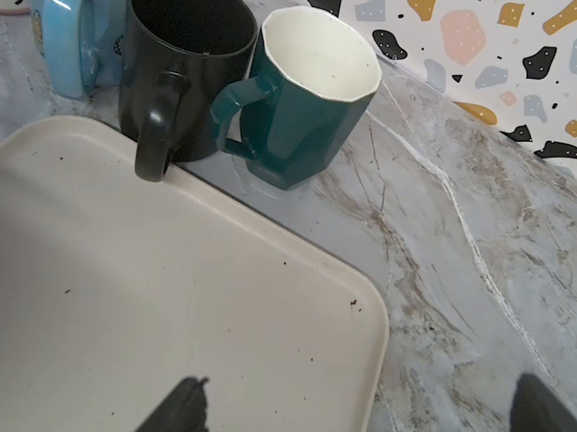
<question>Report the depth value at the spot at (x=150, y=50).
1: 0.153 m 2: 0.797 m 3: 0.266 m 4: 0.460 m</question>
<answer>3</answer>
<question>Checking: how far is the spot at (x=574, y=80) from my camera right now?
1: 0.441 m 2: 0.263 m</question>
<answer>1</answer>
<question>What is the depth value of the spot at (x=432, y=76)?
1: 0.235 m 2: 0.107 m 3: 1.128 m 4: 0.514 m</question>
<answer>4</answer>
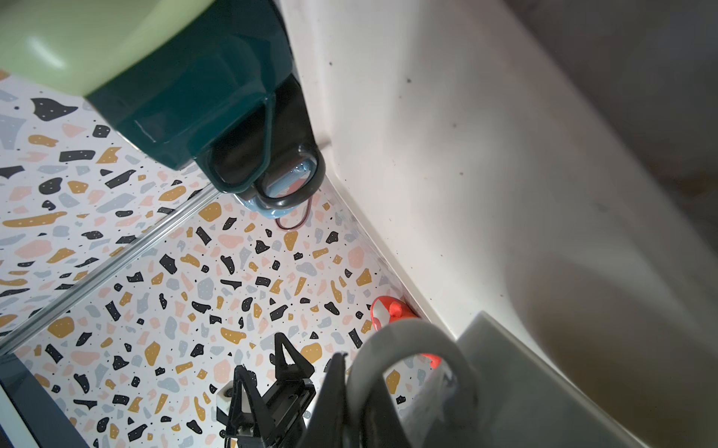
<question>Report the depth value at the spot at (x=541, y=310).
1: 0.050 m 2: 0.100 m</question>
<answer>2</answer>
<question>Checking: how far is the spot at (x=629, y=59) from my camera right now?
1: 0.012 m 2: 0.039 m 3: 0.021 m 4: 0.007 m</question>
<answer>2</answer>
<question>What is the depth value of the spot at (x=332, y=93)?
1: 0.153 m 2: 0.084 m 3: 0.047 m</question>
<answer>1</answer>
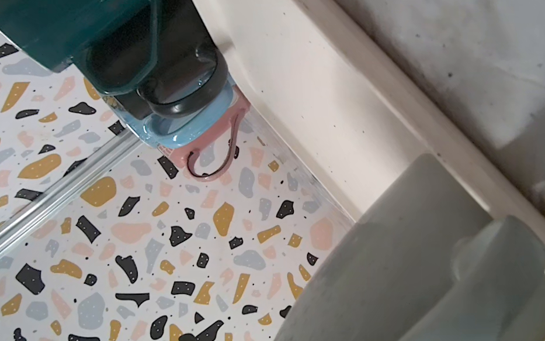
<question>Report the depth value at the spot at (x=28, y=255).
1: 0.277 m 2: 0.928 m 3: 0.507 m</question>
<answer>2</answer>
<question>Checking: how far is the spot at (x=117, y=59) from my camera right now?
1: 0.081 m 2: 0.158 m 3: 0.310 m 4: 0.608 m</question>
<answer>3</answer>
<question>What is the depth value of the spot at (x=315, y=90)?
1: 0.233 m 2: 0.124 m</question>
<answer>1</answer>
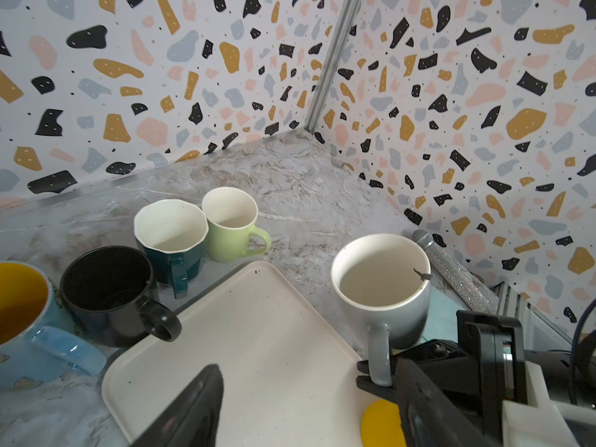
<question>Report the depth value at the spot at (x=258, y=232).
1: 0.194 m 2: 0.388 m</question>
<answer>2</answer>
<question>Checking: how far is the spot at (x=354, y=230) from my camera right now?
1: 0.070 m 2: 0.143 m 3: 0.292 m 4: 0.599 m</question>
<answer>4</answer>
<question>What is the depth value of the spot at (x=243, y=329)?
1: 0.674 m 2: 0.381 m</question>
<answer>2</answer>
